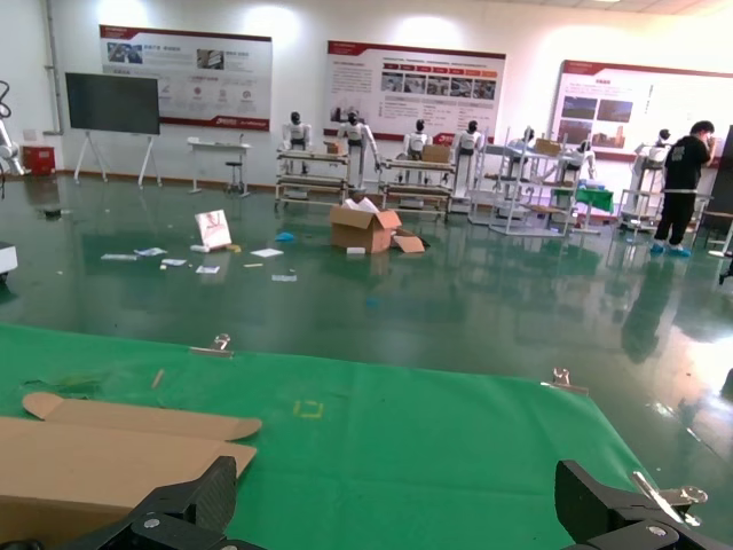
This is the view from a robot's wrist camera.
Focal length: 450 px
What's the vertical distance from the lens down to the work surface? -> 354 millimeters.
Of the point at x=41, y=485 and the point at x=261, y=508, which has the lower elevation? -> The point at x=261, y=508.
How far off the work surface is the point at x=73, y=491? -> 44 millimeters.
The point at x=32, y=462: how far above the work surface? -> 31 millimeters.
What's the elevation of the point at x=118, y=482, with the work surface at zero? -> 35 millimeters.
